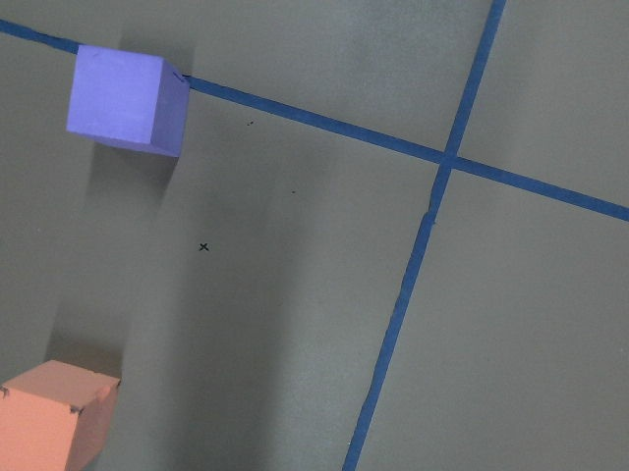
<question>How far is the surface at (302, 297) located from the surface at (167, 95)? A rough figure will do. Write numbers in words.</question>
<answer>Eighteen centimetres.</answer>
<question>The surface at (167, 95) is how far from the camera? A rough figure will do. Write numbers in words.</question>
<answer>Thirty-two centimetres.</answer>
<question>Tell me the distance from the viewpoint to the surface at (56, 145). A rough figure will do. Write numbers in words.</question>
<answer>Thirty-seven centimetres.</answer>
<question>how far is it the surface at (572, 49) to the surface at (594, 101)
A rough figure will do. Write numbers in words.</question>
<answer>Four centimetres.</answer>
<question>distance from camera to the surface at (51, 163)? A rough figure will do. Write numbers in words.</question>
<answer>Thirty-seven centimetres.</answer>
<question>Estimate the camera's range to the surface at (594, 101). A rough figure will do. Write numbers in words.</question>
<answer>Thirty-six centimetres.</answer>
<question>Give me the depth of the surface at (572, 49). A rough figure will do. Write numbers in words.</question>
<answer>Thirty-six centimetres.</answer>
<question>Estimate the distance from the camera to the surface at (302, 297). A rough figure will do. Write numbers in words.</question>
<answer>Thirty-seven centimetres.</answer>
